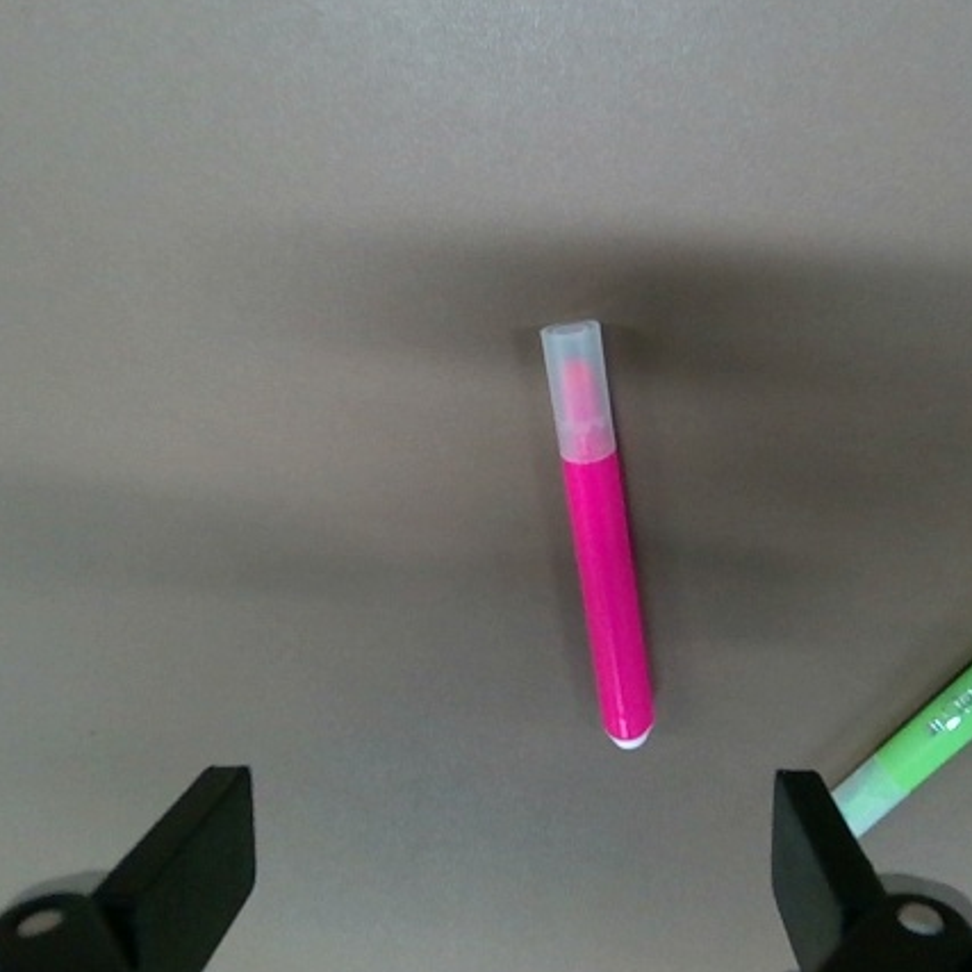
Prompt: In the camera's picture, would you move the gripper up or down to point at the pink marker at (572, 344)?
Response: Up.

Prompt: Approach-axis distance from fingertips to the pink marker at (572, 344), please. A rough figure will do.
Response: Around 7 cm forward.

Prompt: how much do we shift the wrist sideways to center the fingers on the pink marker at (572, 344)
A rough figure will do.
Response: Something like 1 cm right.

